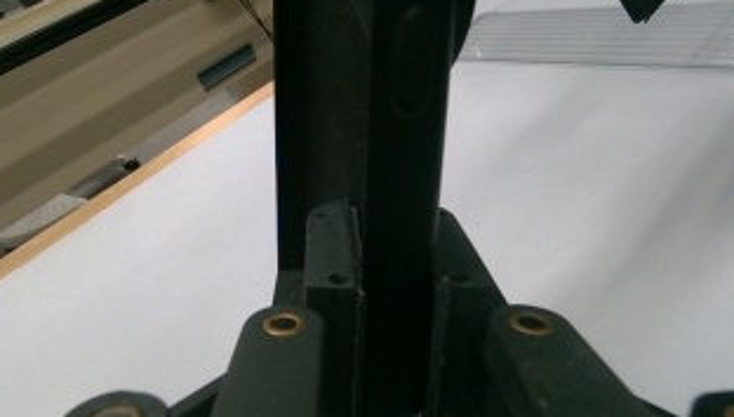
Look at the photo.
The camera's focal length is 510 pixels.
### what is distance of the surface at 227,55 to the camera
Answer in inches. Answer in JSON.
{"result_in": 61.4}

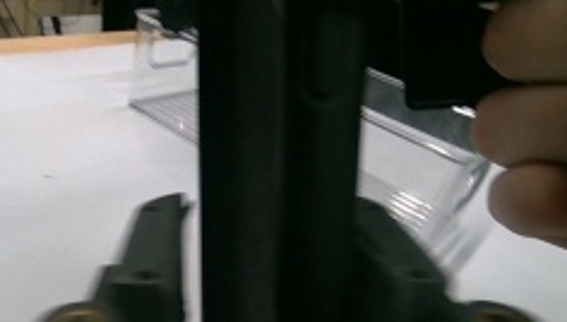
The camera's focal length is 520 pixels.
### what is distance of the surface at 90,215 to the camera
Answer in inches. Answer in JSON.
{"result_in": 10.4}

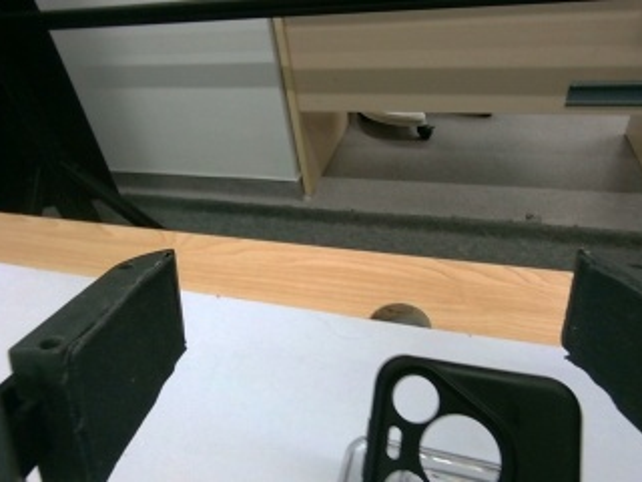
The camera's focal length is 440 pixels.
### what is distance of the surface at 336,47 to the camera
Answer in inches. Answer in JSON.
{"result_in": 49.4}

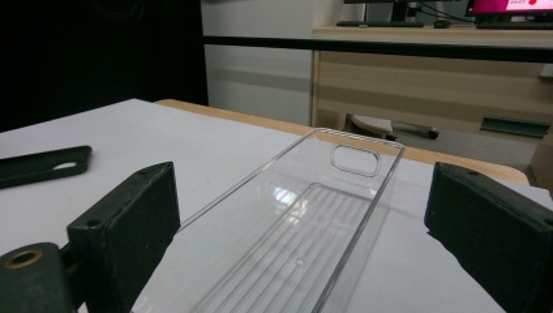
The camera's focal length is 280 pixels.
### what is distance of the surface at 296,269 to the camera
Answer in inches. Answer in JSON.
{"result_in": 9.2}

